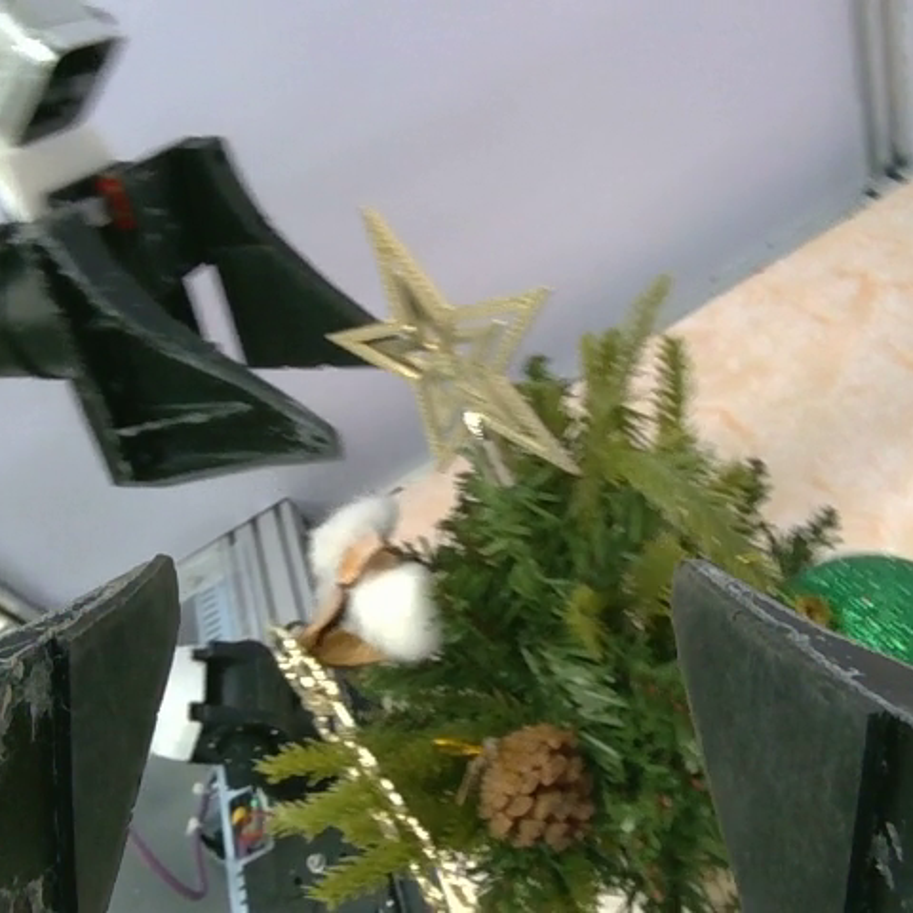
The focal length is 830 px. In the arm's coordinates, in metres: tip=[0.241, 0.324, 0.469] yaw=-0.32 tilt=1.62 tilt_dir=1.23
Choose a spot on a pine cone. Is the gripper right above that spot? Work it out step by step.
Pine cone: at (537, 807)
Spot straight below the gripper: (622, 834)
Gap right in the picture ≈ -0.021 m
Gap up in the picture ≈ 0.008 m
Picture right, in the arm's axes = (cos(yaw), sin(yaw)) = (cos(-0.32), sin(-0.32)) = (0.949, -0.315)
Picture up, in the arm's axes = (-sin(yaw), cos(yaw)) = (0.315, 0.949)
Move = gap right × picture right + gap up × picture up = -0.021 × (0.949, -0.315) + 0.008 × (0.315, 0.949) = (-0.017, 0.014) m
Target = tip + move = (0.241, 0.324) + (-0.017, 0.014) = (0.224, 0.338) m
Distance to move = √((-0.017)² + 0.014²) = 0.022 m
Lined up (within 0.02 m)? 0.022 ≥ 0.02, so no
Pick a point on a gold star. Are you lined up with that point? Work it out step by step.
Gold star: at (447, 347)
Spot straight below the gripper: (622, 834)
Gap right in the picture ≈ -0.006 m
Gap up in the picture ≈ 0.100 m
Picture right, in the arm's axes = (cos(yaw), sin(yaw)) = (cos(-0.32), sin(-0.32)) = (0.949, -0.315)
Picture up, in the arm's axes = (-sin(yaw), cos(yaw)) = (0.315, 0.949)
Move = gap right × picture right + gap up × picture up = -0.006 × (0.949, -0.315) + 0.100 × (0.315, 0.949) = (0.026, 0.097) m
Target = tip + move = (0.241, 0.324) + (0.026, 0.097) = (0.267, 0.421) m
Distance to move = √(0.026² + 0.097²) = 0.100 m
Lined up (within 0.02 m)? 0.100 ≥ 0.02, so no
